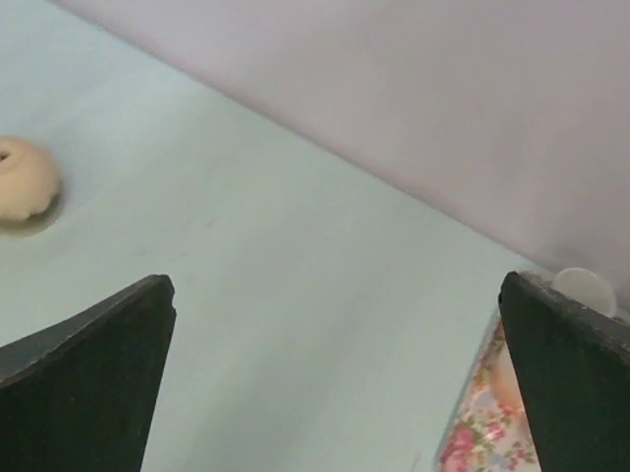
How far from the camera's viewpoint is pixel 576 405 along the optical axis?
10.3 centimetres

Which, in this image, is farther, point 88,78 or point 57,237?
point 88,78

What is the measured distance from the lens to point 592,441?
0.10 meters

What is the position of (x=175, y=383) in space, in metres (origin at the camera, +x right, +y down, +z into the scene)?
(-0.136, 0.144, 0.561)

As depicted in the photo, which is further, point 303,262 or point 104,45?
point 104,45

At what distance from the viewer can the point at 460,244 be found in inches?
28.08

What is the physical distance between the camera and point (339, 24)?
2.085 ft

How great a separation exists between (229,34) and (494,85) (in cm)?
35.2

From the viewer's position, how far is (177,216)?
682mm

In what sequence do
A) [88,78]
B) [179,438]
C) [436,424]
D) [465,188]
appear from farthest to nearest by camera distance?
1. [88,78]
2. [465,188]
3. [436,424]
4. [179,438]

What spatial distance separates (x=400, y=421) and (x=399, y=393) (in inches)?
1.11

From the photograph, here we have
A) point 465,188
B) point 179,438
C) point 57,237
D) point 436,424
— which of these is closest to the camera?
point 179,438

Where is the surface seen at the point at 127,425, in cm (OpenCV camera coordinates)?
(-3.9, 3.9, 12.0)

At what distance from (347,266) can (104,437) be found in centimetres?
57.0

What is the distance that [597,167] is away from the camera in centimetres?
58.5

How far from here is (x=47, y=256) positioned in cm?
63.0

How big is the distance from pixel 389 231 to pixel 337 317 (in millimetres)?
142

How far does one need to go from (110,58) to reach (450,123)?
0.50 meters

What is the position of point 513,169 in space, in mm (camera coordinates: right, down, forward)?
(232, -77, 645)

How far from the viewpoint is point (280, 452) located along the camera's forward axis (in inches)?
21.50

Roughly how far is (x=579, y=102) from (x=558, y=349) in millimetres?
512

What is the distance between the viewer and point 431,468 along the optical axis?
0.56 meters

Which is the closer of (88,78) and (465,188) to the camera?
(465,188)
